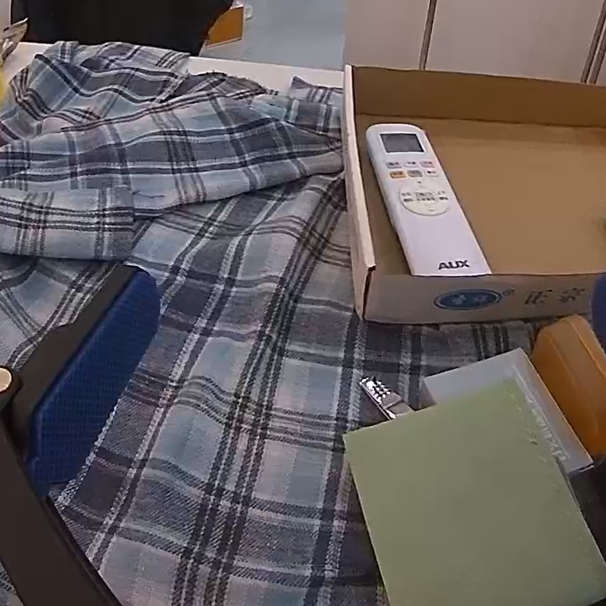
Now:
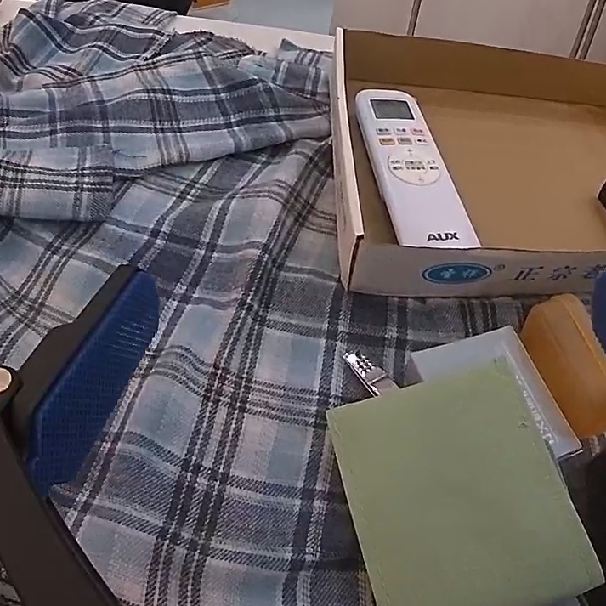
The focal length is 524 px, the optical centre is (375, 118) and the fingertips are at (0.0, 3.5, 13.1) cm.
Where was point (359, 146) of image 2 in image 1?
[370, 180]
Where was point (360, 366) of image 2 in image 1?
[376, 392]
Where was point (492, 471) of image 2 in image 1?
[503, 488]
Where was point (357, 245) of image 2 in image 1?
[369, 276]
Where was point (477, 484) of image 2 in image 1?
[489, 499]
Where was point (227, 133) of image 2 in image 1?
[242, 172]
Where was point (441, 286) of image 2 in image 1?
[454, 312]
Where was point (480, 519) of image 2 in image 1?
[492, 534]
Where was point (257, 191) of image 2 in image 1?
[272, 227]
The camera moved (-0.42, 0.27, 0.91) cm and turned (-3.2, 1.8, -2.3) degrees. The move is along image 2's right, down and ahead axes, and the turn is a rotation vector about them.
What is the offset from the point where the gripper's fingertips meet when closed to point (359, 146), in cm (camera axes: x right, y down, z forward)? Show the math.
Match in image 1: (370, 180)
Lens distortion: small
Without the rotation = (370, 180) rotated by (3.2, -1.8, 2.3) degrees = (352, 150)
Parallax in x = 352 - 359 = -7 px, too small to triangulate
Depth ≈ 31.1 cm
Right of the camera = (x - centre x) · depth / focal length = (359 - 375) · 31.1 / 524 = -0.9 cm
Down from the camera = (y - centre y) · depth / focal length = (146 - 118) · 31.1 / 524 = 1.7 cm
Offset = (right, down, depth) - fingertips = (-0.9, 1.7, 31.1) - (0.0, 3.5, 13.1) = (-0.9, -1.8, 18.0) cm
Would closing now pinch that exact spot? no
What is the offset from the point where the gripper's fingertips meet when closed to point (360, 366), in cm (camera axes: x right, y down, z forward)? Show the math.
Match in image 1: (376, 392)
Lens distortion: too large to triangulate
Depth ≈ 19.6 cm
Right of the camera ≈ -0.6 cm
Down from the camera ≈ 10.1 cm
Offset = (right, down, depth) - fingertips = (-0.6, 10.1, 19.6) - (0.0, 3.5, 13.1) = (-0.6, 6.6, 6.5) cm
Would closing now pinch that exact spot? no
